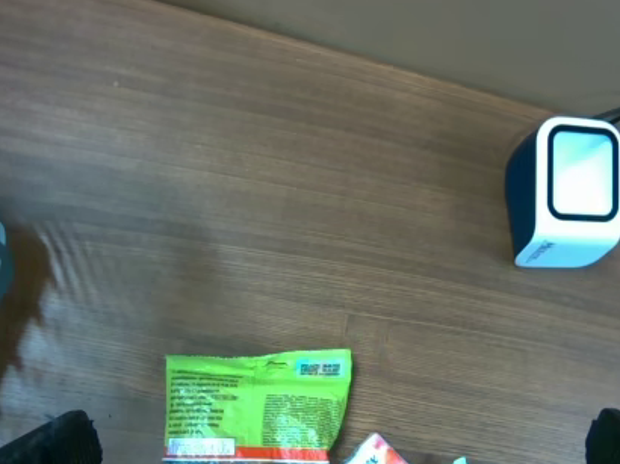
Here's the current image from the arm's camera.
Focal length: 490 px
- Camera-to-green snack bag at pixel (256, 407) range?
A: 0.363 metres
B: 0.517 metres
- A
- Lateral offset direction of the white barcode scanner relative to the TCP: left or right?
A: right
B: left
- A
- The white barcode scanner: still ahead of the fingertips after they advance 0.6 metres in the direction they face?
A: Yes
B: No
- B
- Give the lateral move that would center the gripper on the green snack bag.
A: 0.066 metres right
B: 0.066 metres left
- B
